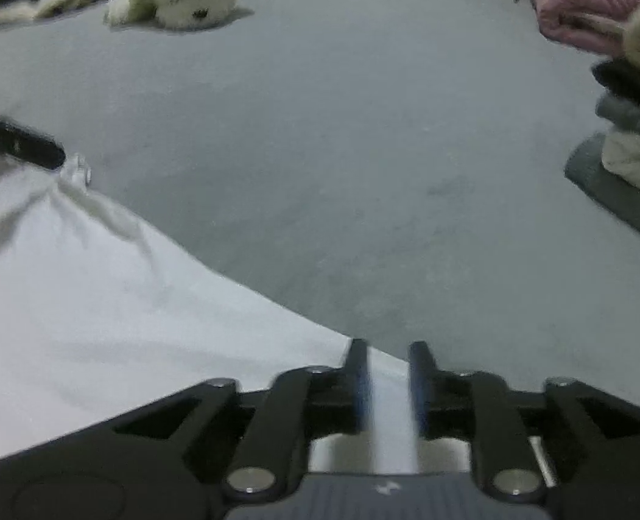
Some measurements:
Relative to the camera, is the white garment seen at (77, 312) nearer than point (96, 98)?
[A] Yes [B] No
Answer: A
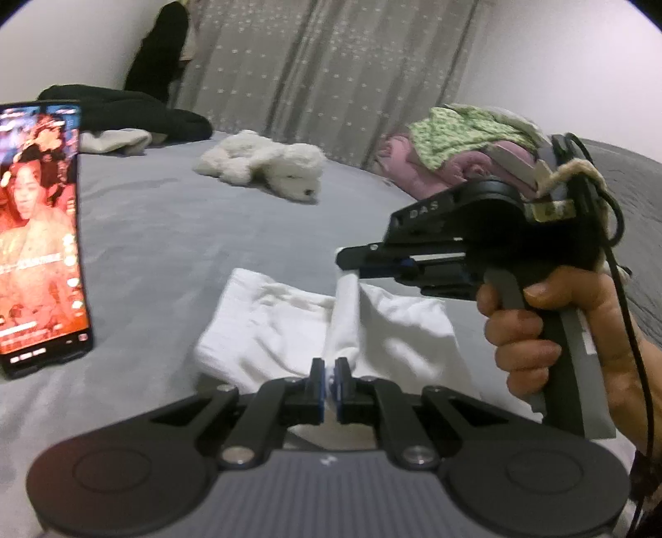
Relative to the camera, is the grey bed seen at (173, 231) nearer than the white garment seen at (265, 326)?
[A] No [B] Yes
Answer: A
